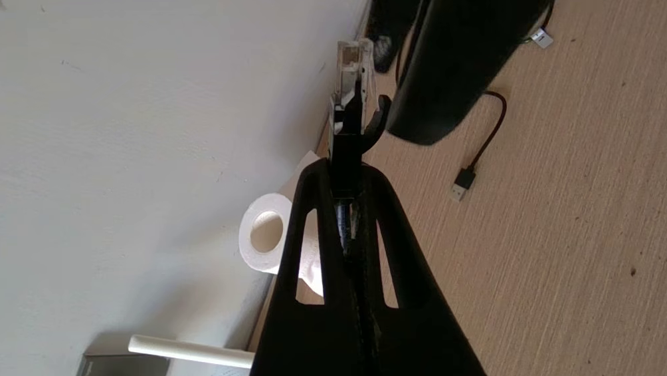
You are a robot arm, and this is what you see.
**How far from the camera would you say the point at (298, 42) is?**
about 50.0 centimeters

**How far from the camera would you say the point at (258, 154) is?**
about 48.5 centimeters

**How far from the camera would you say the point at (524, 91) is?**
about 42.2 centimeters

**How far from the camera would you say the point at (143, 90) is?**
about 38.3 centimeters

